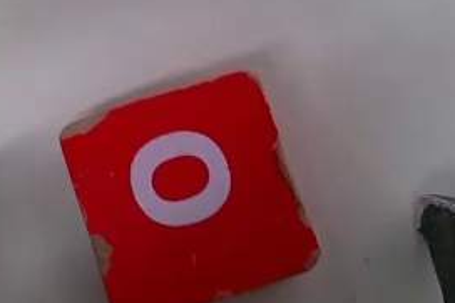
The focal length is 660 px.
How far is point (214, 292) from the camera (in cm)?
9.8
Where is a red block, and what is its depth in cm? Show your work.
Pixel: (184, 190)
Endpoints: (157, 96), (222, 298)
Apparent size = sqrt((222 - 157)^2 + (298 - 96)^2) = 212 px
Real size: about 3.2 cm
Depth = focal length * real size / apparent size = 660 * 3.2 / 212 = 10.0 cm
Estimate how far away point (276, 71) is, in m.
0.11
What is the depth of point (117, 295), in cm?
9.8
